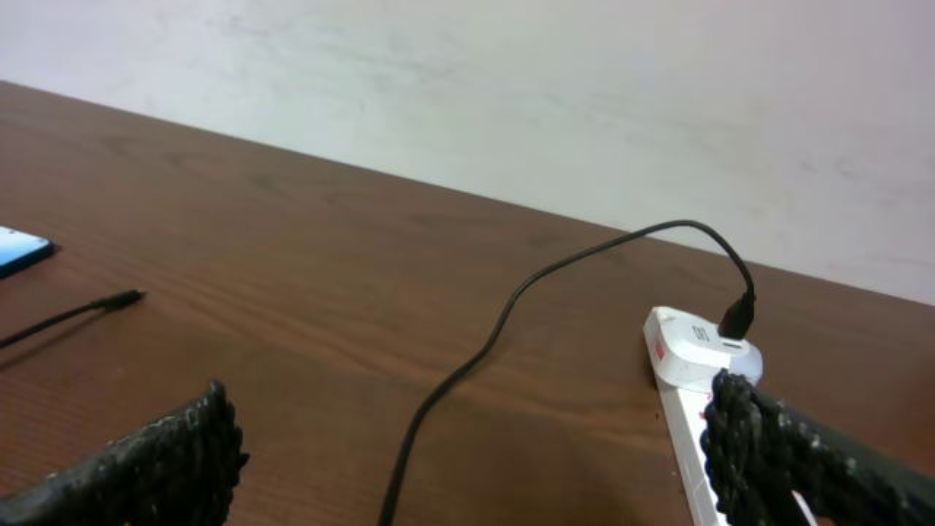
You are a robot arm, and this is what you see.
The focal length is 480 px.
[request] Determine the left-right offset of the phone from the fingertips. (in inches)
[reply] left: 13.3 in
[request] How far in front of the tool tip does the phone sit along the gripper's pointing direction, ignoring sideways offset? (in inches)
[reply] 10.2 in
